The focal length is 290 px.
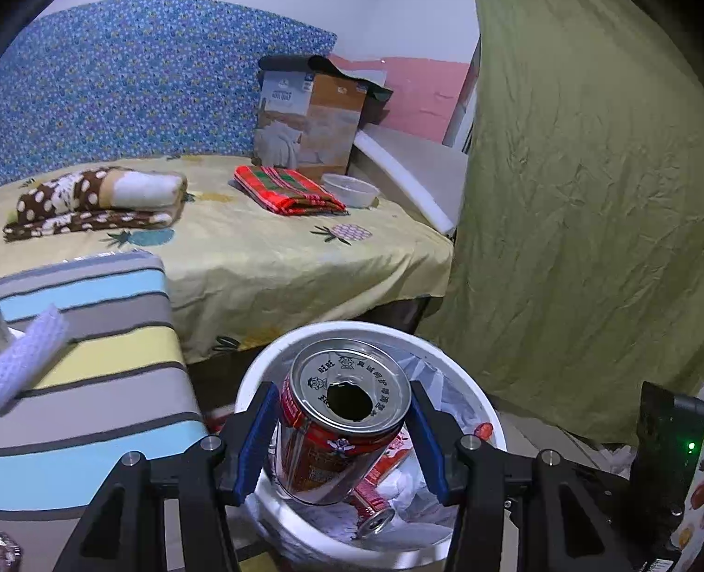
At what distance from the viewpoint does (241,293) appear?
1.633ft

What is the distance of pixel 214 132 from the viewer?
3.639 ft

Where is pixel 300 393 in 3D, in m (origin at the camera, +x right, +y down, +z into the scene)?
(-0.018, 0.037, 0.094)

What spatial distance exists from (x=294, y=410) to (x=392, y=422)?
1.38 inches

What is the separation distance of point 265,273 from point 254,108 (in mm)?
1123

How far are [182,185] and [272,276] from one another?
0.36 m

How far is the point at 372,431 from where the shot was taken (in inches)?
3.36

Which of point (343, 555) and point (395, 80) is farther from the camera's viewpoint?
point (395, 80)

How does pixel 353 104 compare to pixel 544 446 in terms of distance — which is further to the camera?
pixel 353 104

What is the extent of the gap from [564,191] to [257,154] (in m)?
1.30

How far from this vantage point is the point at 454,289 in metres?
0.97

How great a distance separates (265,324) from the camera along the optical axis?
0.57m

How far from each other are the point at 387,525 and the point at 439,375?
0.592ft

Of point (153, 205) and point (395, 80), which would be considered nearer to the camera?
point (153, 205)

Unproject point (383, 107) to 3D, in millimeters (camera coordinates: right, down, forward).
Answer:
(159, -879, 1199)

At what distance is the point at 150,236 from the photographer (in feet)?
1.57

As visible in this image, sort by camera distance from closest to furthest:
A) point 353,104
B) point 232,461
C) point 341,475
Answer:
1. point 232,461
2. point 341,475
3. point 353,104

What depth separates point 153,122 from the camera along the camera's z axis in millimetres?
876

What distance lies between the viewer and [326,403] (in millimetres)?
95

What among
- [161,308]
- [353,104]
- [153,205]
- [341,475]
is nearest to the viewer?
[341,475]

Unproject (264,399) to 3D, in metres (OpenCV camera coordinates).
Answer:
(-0.033, 0.043, 0.098)

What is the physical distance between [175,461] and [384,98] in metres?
1.46

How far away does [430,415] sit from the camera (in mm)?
88
